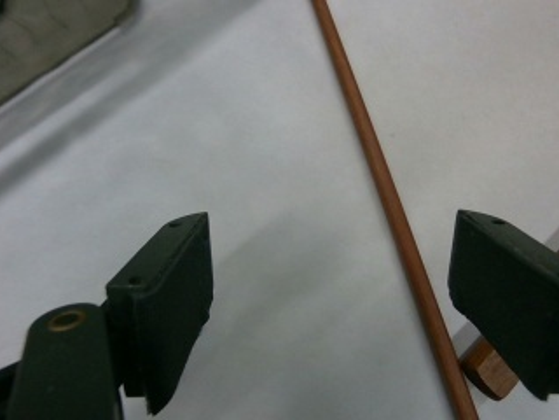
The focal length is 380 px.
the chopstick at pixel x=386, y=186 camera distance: 14 cm
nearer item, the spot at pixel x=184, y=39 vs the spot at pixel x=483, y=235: the spot at pixel x=483, y=235
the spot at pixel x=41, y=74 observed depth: 13 cm
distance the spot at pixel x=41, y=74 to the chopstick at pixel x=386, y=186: 13 cm
